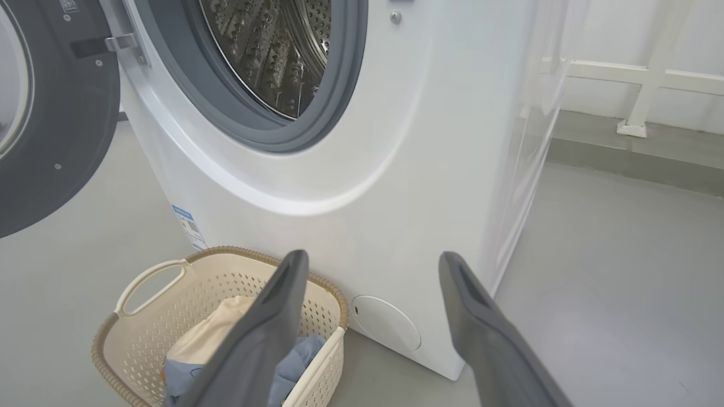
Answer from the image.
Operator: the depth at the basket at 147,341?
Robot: 45.2 cm
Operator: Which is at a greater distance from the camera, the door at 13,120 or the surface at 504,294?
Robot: the surface at 504,294
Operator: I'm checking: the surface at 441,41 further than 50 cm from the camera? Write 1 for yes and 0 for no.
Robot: 0
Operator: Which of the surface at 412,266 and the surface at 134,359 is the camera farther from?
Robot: the surface at 134,359
